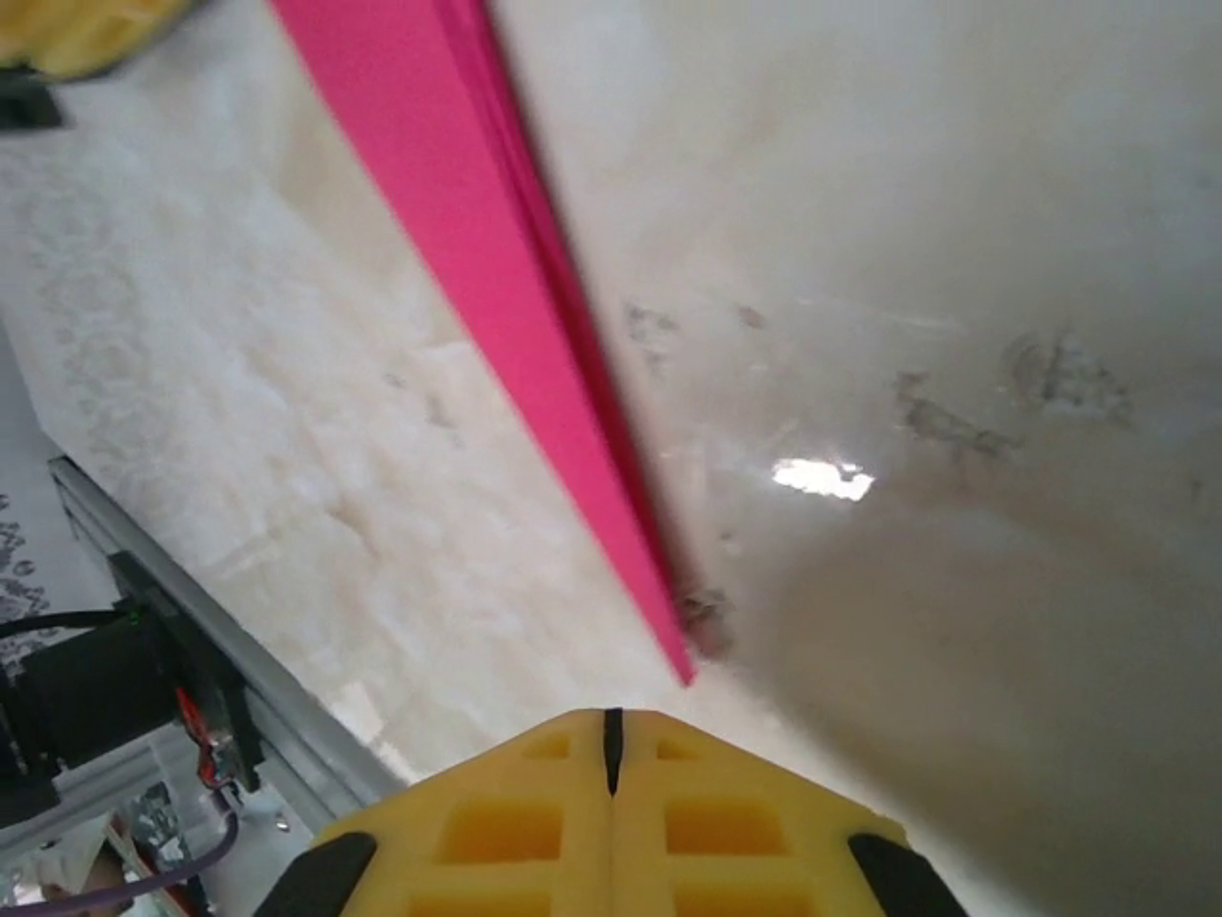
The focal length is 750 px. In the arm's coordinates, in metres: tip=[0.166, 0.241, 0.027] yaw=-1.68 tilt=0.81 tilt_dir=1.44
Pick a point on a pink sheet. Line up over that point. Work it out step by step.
Pink sheet: at (409, 71)
Where the gripper would land: (715, 676)
Gap right in the image: about -0.061 m
Gap up in the image: about 0.078 m
Image right, in the arm's axes = (cos(yaw), sin(yaw)) = (cos(-1.68), sin(-1.68)) = (-0.109, -0.994)
Image up, in the arm's axes = (-sin(yaw), cos(yaw)) = (0.994, -0.109)
Move = gap right * image right + gap up * image up = -0.061 * (-0.109, -0.994) + 0.078 * (0.994, -0.109) = (0.084, 0.052) m
Target = tip + move = (0.166, 0.241) + (0.084, 0.052) = (0.250, 0.293) m
Length of the move = sqrt(0.084^2 + 0.052^2) = 0.099 m
Lined up already (within 0.02 m)? 0.099 >= 0.02, so no
